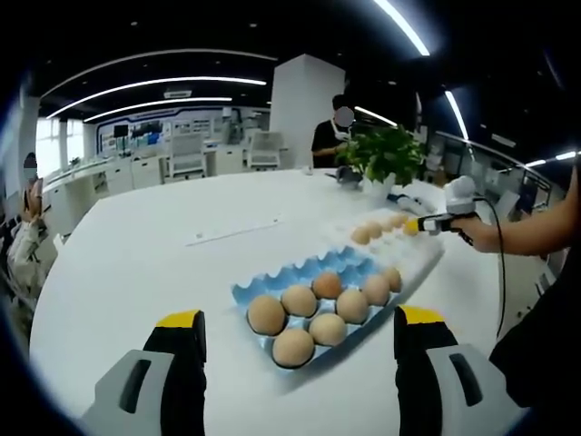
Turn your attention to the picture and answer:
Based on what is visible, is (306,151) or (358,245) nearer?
(358,245)

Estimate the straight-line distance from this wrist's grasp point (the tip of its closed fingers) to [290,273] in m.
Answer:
0.165

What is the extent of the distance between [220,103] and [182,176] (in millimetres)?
5013

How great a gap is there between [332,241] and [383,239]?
0.384ft

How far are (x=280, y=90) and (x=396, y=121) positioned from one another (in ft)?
9.477

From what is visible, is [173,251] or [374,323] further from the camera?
[173,251]

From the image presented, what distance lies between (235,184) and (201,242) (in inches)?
18.43

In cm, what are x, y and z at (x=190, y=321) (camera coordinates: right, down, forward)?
(-5.8, 5.4, 8.3)

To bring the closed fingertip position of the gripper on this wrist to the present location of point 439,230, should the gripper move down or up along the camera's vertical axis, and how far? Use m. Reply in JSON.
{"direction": "up", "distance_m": 0.031}

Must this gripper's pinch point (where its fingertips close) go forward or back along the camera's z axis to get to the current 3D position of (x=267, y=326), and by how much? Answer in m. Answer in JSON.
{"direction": "forward", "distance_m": 0.063}

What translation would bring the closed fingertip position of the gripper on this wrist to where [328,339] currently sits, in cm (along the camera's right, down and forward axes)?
(3.5, 7.2, 4.8)

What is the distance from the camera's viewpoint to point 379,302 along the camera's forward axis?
0.748 feet

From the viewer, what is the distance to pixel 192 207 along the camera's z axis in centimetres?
54.9

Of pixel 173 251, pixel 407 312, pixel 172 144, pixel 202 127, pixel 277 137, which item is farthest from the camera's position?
pixel 202 127

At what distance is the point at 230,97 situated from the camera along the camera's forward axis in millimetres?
5309

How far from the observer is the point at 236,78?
382.3 cm

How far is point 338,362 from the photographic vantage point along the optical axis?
0.182 metres

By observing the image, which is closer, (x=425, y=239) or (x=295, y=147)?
(x=425, y=239)

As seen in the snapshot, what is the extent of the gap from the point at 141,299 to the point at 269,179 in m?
0.796

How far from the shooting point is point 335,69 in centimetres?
284.6

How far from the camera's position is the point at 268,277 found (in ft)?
0.902

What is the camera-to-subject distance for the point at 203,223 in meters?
0.462

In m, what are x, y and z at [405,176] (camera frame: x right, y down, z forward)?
(0.460, -0.190, 0.714)

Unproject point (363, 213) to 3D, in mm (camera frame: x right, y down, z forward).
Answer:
(216, -25, 602)

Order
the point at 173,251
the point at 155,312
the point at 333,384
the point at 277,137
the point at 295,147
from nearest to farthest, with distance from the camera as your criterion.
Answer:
1. the point at 333,384
2. the point at 155,312
3. the point at 173,251
4. the point at 277,137
5. the point at 295,147

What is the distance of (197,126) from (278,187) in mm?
7166

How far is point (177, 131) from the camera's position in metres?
5.682
